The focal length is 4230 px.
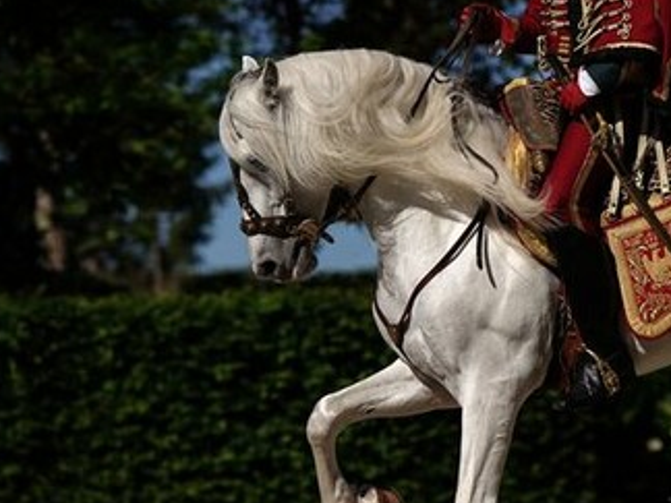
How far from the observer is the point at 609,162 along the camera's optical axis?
45.6 feet

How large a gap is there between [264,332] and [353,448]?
0.99 meters

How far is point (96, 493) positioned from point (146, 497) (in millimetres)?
323

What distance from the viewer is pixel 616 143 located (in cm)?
1402

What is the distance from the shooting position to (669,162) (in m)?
14.3

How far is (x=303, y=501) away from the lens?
27080 millimetres

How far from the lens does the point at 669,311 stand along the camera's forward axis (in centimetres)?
1404

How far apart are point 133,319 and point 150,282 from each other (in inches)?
2052

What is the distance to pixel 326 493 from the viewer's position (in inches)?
578

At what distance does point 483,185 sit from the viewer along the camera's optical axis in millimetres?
13927

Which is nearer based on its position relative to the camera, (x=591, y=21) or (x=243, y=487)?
(x=591, y=21)

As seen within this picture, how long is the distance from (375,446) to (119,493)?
66.6 inches

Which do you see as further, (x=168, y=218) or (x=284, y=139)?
(x=168, y=218)

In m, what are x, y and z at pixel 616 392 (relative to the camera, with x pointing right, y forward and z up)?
(0.92, 13.91, -0.46)

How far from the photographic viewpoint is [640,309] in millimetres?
14046

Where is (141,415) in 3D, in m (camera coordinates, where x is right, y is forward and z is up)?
(-1.24, 27.22, -1.05)

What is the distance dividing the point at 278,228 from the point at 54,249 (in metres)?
34.5

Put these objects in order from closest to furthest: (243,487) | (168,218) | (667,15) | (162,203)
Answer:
(667,15) → (243,487) → (162,203) → (168,218)

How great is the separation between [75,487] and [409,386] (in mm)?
12898

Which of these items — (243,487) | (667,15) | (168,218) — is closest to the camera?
(667,15)

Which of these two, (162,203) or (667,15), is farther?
(162,203)

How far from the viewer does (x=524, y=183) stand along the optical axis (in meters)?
14.1

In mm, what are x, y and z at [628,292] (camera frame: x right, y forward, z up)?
(974, 14054, -138)
